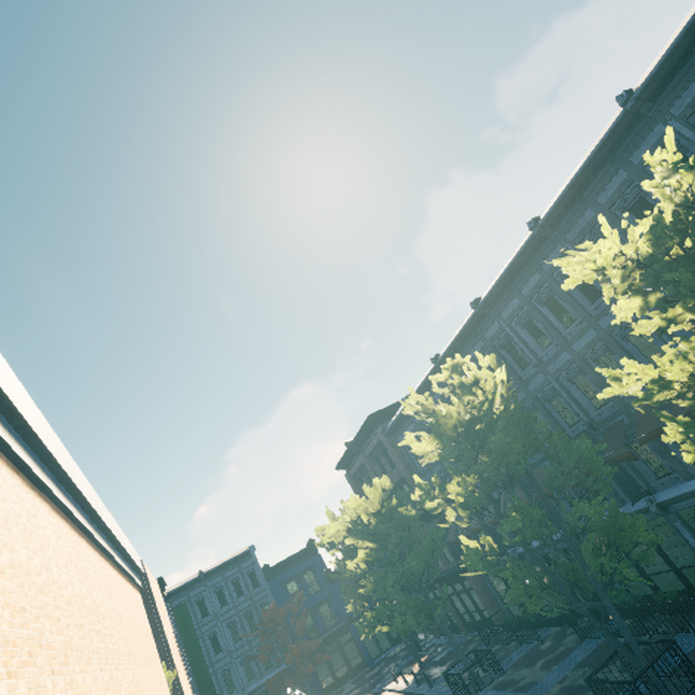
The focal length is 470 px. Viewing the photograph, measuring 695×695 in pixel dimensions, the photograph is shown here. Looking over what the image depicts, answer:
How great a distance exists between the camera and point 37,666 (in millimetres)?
3942

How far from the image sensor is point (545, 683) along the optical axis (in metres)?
20.0

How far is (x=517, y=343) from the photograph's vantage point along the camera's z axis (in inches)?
858

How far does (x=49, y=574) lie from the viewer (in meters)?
5.17

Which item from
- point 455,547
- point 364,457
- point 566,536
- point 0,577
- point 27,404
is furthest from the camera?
point 364,457

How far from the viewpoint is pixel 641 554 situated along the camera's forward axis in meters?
15.0

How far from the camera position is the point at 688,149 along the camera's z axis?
46.2 feet

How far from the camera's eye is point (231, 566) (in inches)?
1776

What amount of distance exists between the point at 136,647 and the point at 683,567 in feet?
63.4

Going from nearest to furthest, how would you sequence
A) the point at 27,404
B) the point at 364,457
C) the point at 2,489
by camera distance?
the point at 2,489 < the point at 27,404 < the point at 364,457

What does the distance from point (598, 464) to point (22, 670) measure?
52.6 ft

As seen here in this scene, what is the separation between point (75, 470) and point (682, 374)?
10455mm

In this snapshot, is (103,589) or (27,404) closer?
(27,404)

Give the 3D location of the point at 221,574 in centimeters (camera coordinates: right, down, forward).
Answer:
(-1193, 2106, 4453)

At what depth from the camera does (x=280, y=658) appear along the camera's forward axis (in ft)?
135

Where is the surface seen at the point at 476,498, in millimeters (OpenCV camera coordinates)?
(4214, 4973, 16553)

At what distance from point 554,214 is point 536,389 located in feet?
26.2

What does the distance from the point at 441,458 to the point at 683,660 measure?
8.22m

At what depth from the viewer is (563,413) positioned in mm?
21360

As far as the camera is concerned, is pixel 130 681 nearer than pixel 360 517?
Yes

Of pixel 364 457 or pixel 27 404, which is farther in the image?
pixel 364 457

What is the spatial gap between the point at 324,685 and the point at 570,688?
99.9 feet

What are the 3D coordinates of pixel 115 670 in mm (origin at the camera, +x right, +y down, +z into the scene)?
(-3478, 4784, 7057)
